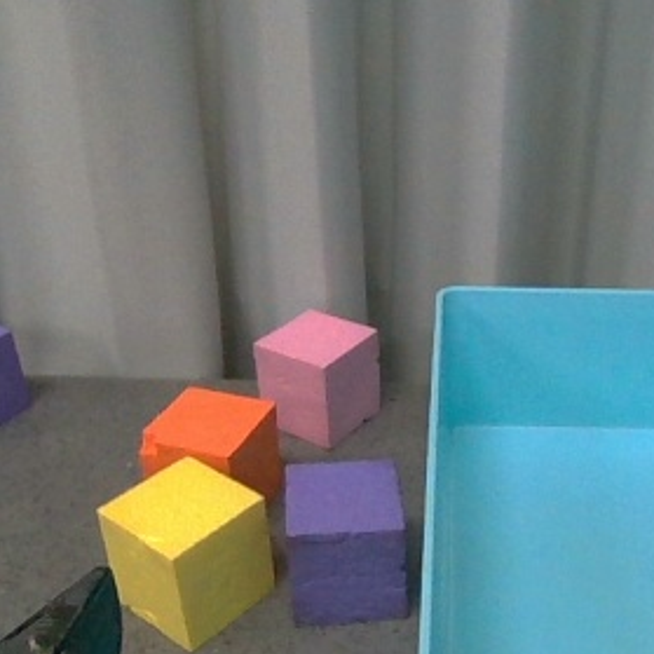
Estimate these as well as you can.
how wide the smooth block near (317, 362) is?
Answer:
0.080 meters.
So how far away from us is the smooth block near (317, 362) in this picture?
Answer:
0.591 meters.
